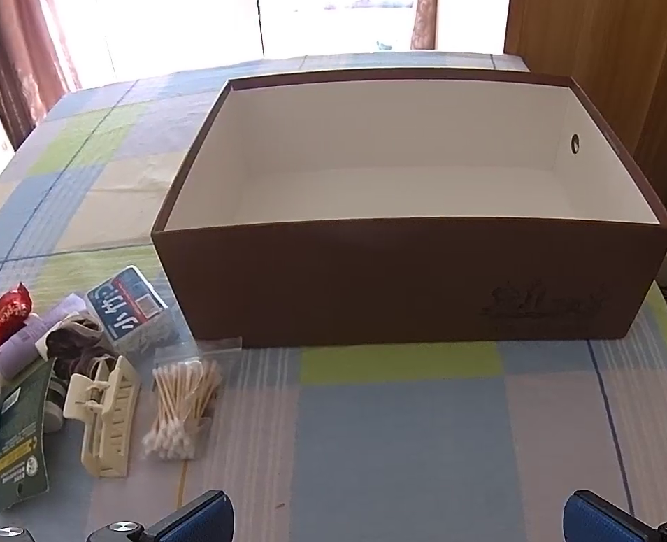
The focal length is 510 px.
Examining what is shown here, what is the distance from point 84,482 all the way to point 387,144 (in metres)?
0.425

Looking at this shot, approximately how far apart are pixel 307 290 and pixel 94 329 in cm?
18.4

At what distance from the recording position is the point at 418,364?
376mm

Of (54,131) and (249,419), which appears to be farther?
(54,131)

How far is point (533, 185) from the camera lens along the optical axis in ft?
1.720

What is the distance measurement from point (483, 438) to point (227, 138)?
357mm

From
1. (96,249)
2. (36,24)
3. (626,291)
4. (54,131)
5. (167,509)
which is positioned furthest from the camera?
(36,24)

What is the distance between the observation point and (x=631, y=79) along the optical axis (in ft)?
2.643

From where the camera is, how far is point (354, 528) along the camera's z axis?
0.953ft

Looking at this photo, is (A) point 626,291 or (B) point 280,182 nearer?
(A) point 626,291

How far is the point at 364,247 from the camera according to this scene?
0.323 meters

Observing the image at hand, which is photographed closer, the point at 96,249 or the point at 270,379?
the point at 270,379

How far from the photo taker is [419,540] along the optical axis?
0.280m

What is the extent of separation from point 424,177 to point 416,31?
4.003 feet

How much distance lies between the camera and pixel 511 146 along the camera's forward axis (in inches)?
20.90

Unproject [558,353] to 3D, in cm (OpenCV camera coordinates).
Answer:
(17.2, 5.9, 37.1)

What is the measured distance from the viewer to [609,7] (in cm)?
71.8

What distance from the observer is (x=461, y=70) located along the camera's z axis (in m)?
0.483

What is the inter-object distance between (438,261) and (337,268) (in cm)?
6.5

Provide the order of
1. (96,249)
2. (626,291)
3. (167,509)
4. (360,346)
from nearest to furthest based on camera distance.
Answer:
(167,509) < (626,291) < (360,346) < (96,249)

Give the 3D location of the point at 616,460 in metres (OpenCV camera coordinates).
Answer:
(0.191, 0.123, 0.300)

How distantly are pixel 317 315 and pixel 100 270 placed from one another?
25.8cm

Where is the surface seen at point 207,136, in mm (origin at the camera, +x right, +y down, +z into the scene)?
(-109, -118, 436)
